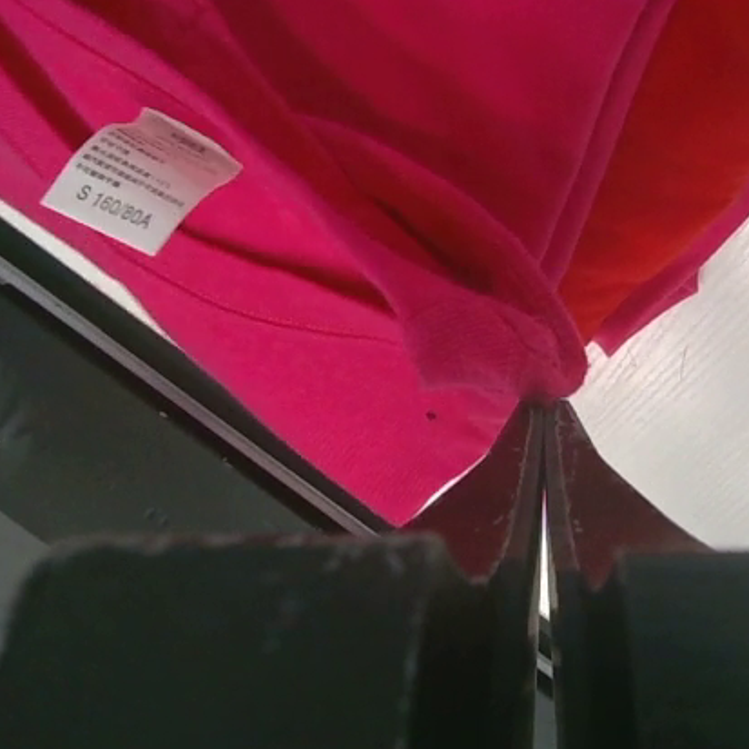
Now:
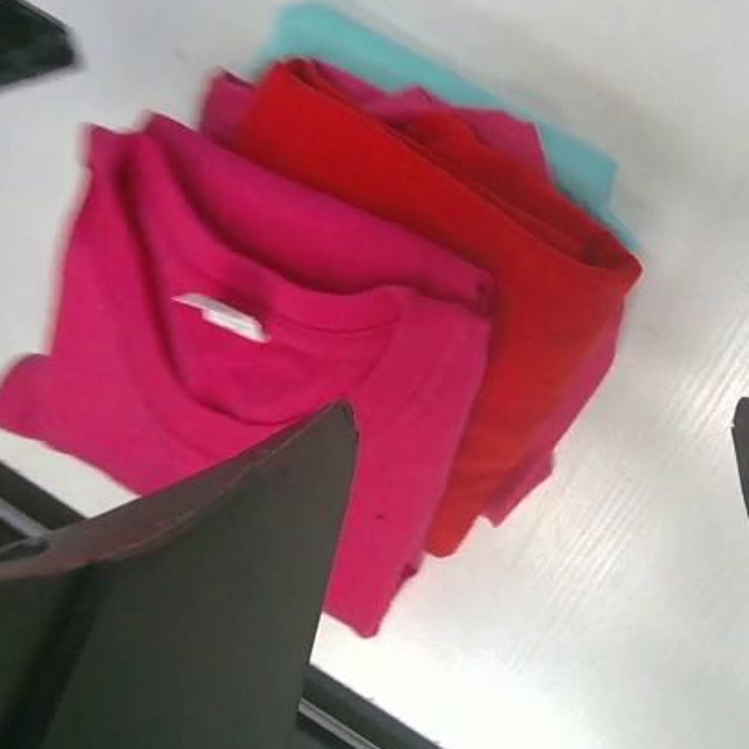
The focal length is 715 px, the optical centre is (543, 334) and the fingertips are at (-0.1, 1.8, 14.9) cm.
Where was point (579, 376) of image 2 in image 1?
out of view
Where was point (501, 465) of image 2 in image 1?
[635, 276]
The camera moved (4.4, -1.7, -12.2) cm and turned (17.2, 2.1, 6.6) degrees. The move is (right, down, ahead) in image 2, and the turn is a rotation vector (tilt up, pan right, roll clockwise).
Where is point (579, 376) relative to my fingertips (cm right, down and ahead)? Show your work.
In image 1: out of view, so can't triangulate
Depth by eye: about 35.1 cm
Right of the camera = (x - centre x) * depth / focal length = (579 - 543) * 35.1 / 715 = 1.8 cm
Down from the camera = (y - centre y) * depth / focal length = (376 - 334) * 35.1 / 715 = 2.1 cm
Offset = (right, down, depth) - fingertips = (1.8, 2.1, 35.1) - (-0.1, 1.8, 14.9) = (1.9, 0.3, 20.2) cm
Between the fingers? no
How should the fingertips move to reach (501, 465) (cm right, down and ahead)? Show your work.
In image 1: (635, 276)
Lens distortion: small
With the camera's turn undone = (635, 276) rotated by (-17.2, -2.1, -6.6) degrees = (615, 484)
Shift in x = 615 - 501 = 114 px
Pixels from centre = 615 - 543 = 72 px
Depth = (focal length * move right - pixels from centre * move ahead) / shift = (715 * 4.4 - 72 * (-12.2)) / 114 = (3146 - (-878.4)) / 114 = 4024.4 / 114 = 35.3 cm
Right of the camera = (x - centre x) * depth / focal length = (501 - 543) * 35.3 / 715 = -2.1 cm
Down from the camera = (y - centre y) * depth / focal length = (465 - 334) * 35.3 / 715 = 6.5 cm
Offset = (right, down, depth) - fingertips = (-2.1, 6.5, 35.3) - (-0.1, 1.8, 14.9) = (-2.0, 4.7, 20.4) cm
Between the fingers? no
